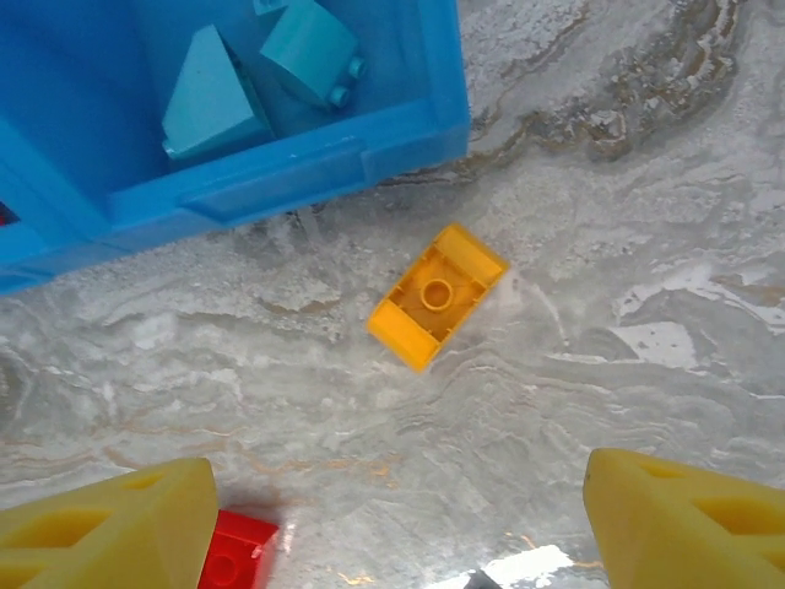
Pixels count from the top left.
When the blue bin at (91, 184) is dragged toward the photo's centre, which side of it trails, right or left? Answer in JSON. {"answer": "left"}
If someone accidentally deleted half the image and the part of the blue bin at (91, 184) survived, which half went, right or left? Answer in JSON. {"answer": "right"}
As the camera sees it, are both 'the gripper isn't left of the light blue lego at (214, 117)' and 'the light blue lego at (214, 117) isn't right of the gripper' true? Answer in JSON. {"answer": "yes"}
